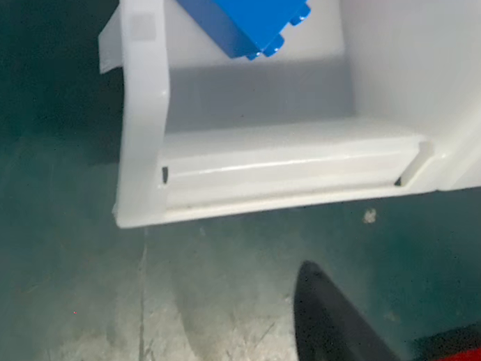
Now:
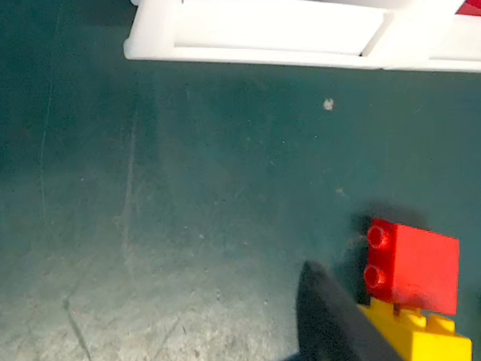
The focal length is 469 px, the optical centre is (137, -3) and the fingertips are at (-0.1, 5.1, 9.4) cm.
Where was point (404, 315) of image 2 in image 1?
out of view
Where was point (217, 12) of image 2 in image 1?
[211, 174]
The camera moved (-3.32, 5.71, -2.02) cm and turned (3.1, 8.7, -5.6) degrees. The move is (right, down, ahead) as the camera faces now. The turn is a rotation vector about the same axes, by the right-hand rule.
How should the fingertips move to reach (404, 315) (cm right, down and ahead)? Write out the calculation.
Same point in image 1: out of view, so can't triangulate
Depth by eye ≈ 19.8 cm
Right of the camera ≈ 11.3 cm
Down from the camera ≈ 12.5 cm
From the fingertips = (right, down, depth) − fingertips = (11.3, 12.5, 19.8) − (-0.1, 5.1, 9.4) = (11.4, 7.4, 10.4) cm
If I closed now, would that point be between the fingertips? no
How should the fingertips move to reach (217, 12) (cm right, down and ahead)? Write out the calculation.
Same point in image 1: (211, 174)
Lens distortion: small
Without the rotation = (211, 174) rotated by (-3.1, -8.7, 5.6) degrees = (121, 205)
Parallax in y = 205 − 12 = 193 px
Pixels from centre = 205 − (-3) = 208 px
Depth = (focal length × move down − pixels from centre × move ahead) / parallax = (469 × 5.71 − 208 × (-2.02)) / 193 = (2677.99 − (-420.16)) / 193 = 3098.15 / 193 = 16.1 cm
Right of the camera = (x − centre x) × depth / focal length = (217 − 137) × 16.1 / 469 = 2.7 cm
Down from the camera = (y − centre y) × depth / focal length = (12 − (-3)) × 16.1 / 469 = 0.5 cm
From the fingertips = (right, down, depth) − fingertips = (2.7, 0.5, 16.1) − (-0.1, 5.1, 9.4) = (2.8, -4.6, 6.7) cm
If I closed now, would that point be between the fingertips? no
